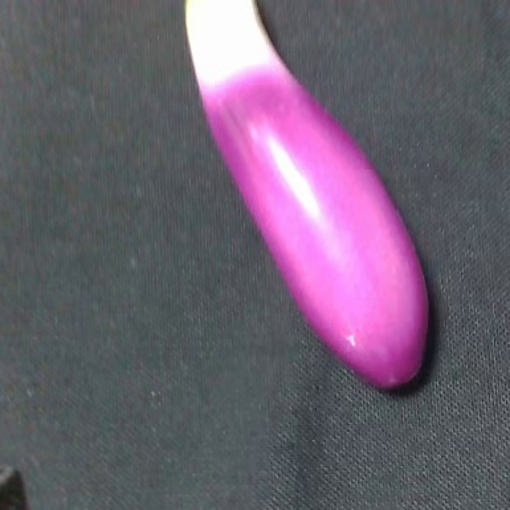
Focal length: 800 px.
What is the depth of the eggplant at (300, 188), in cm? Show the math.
True size ≈ 4.8 cm
Endpoints: (252, 215), (363, 155)
Apparent size = sqrt((363 - 252)^2 + (215 - 155)^2) = 126 px
Distance = focal length * true size / apparent size = 800 * 4.8 / 126 = 30.5 cm
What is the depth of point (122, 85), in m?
0.340
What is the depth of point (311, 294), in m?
0.299
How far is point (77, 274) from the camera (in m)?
0.329
